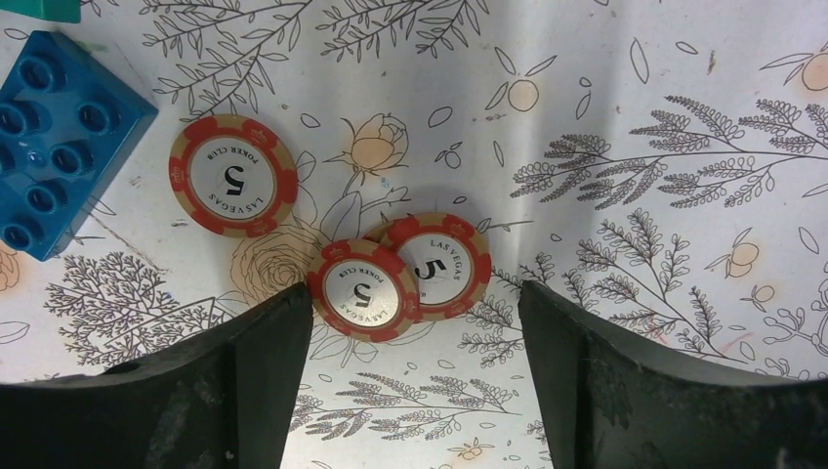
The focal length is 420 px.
**Question:** L/R offset to the blue block at pixel (76, 117) from the tips?
**Answer:** Left by 3.6 inches

**Question:** How far should the end effector advance along its axis to be level with the blue block at pixel (76, 117)?
**Answer:** 0.6 inches

**Question:** In gripper-forward terms, how far away is the red poker chip at pixel (435, 239) from the tips?
**Answer:** 0.2 inches

